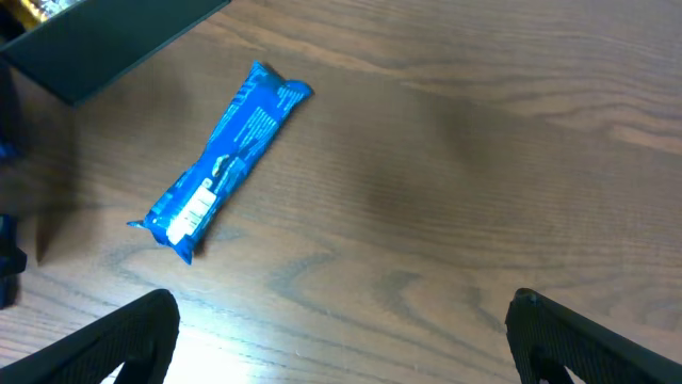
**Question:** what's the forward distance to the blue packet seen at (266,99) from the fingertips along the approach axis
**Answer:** Looks like 21.8 cm.

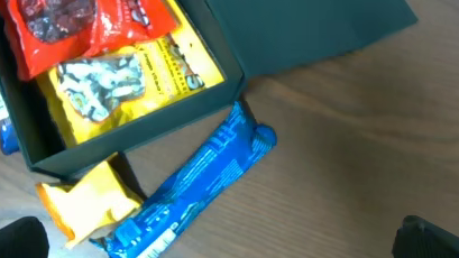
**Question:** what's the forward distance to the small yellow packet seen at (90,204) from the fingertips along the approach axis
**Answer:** Looks like 17.2 cm.

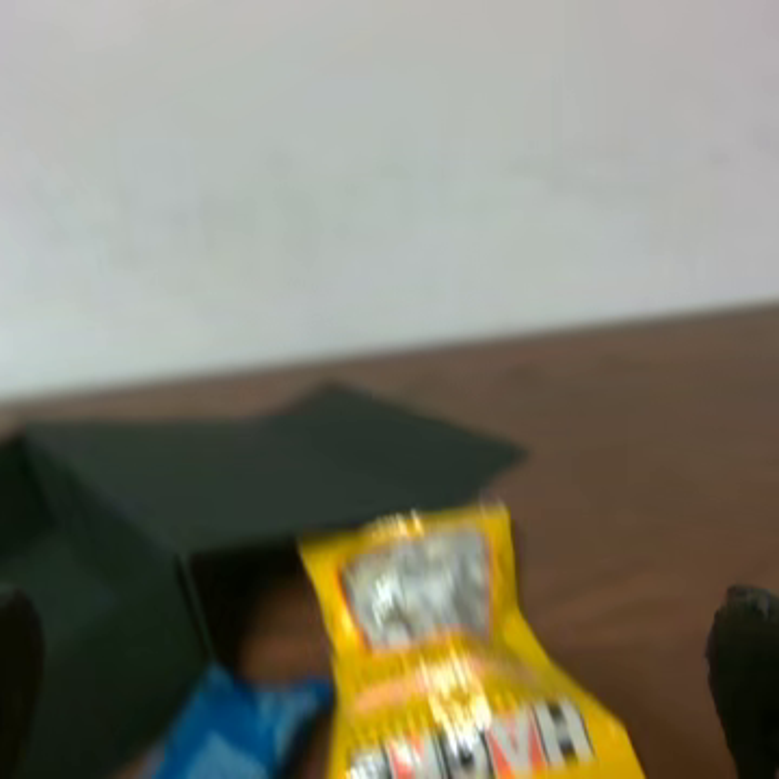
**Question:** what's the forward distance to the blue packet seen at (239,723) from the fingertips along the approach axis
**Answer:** Looks like 11.3 cm.

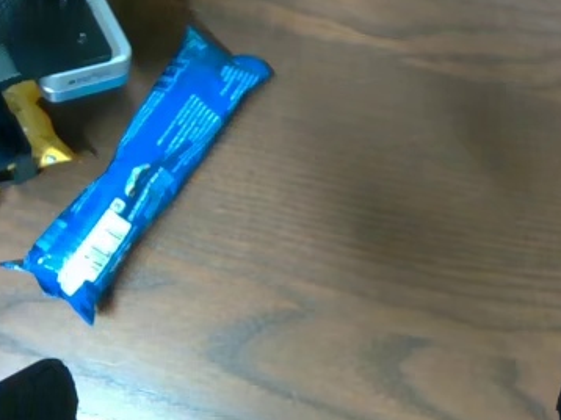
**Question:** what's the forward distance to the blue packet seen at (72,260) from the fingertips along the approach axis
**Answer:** Looks like 16.1 cm.

